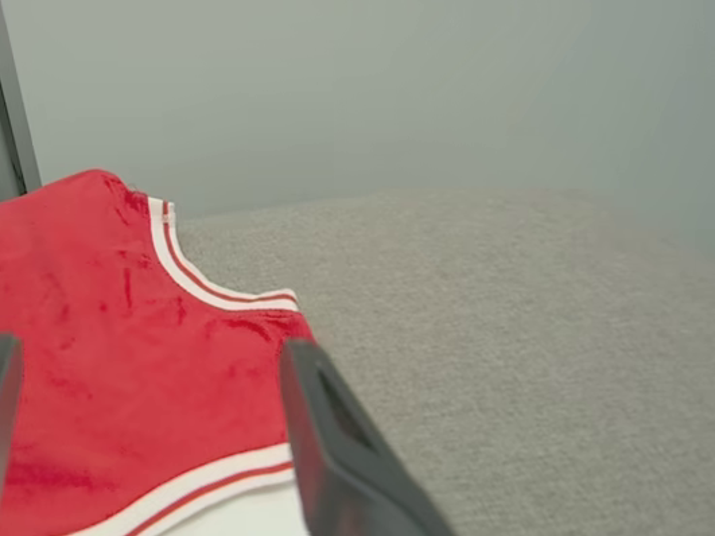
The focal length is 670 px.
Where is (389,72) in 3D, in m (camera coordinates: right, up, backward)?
(0.028, 0.198, -0.722)

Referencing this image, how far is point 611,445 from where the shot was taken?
27.8cm

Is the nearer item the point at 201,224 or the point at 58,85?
the point at 201,224

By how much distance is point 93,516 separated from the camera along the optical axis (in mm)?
208

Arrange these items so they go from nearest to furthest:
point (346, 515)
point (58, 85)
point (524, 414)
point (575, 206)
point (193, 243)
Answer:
point (346, 515)
point (524, 414)
point (193, 243)
point (575, 206)
point (58, 85)

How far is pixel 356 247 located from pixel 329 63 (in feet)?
1.15

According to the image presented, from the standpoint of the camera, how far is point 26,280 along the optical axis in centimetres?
31.0

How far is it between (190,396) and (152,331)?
2.03 inches

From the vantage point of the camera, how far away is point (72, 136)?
0.65 metres

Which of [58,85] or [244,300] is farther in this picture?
[58,85]

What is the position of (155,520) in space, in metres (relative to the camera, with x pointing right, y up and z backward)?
(-0.066, -0.085, -0.210)

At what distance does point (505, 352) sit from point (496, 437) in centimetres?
5.6

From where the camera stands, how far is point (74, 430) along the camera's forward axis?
239 mm

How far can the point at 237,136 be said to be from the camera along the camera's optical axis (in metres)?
0.71

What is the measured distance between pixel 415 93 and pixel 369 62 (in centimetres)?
6.1

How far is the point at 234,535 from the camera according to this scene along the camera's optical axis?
21.3 centimetres

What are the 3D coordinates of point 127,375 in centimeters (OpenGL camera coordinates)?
(-9.8, -4.6, -27.4)

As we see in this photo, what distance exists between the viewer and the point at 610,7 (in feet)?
2.47

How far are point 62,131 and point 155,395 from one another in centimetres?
48.2

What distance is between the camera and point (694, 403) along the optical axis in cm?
30.5

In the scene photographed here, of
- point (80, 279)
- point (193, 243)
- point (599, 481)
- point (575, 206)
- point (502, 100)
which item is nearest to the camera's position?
point (599, 481)

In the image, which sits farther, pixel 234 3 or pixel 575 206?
pixel 234 3
